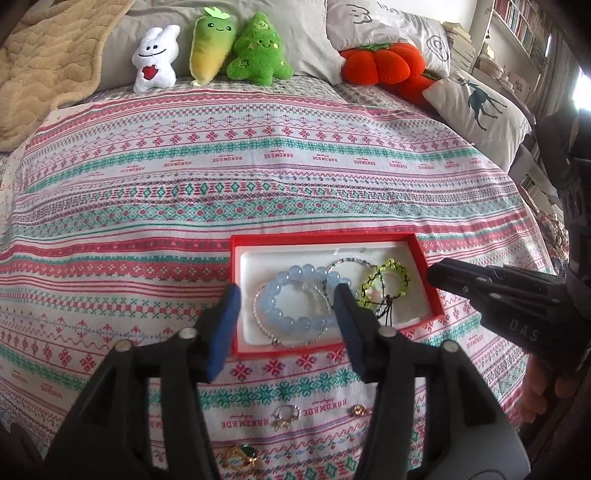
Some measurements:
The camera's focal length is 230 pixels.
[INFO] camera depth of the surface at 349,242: 8 in.
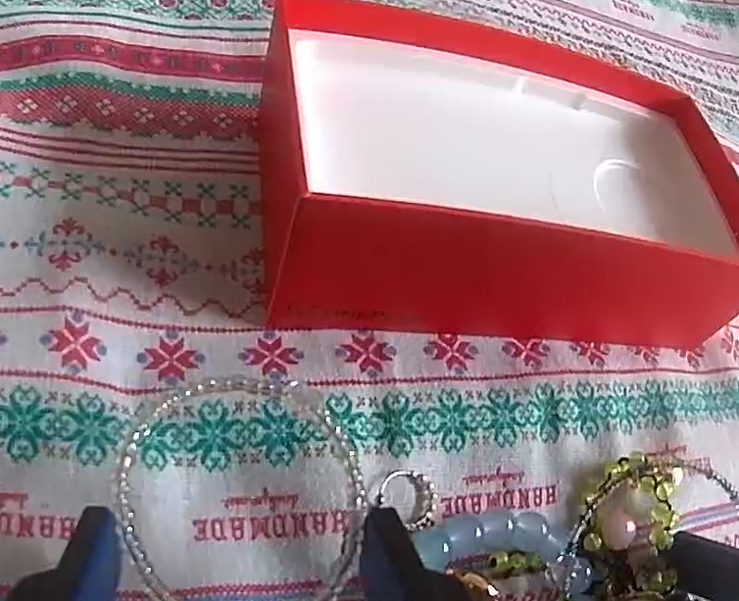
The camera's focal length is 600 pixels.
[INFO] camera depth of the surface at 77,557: 3 in.
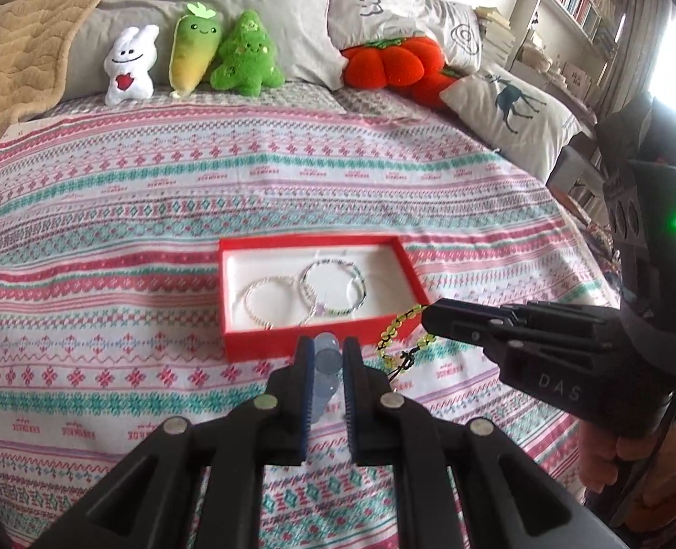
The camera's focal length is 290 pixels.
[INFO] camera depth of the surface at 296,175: 16 in.
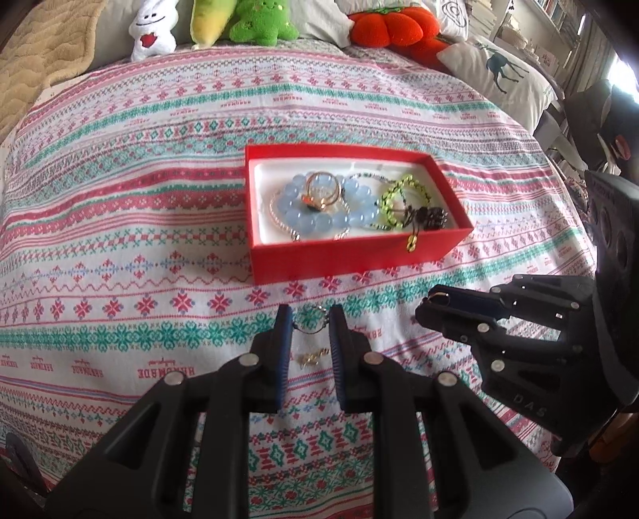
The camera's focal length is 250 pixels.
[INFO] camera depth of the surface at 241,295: 7 in.
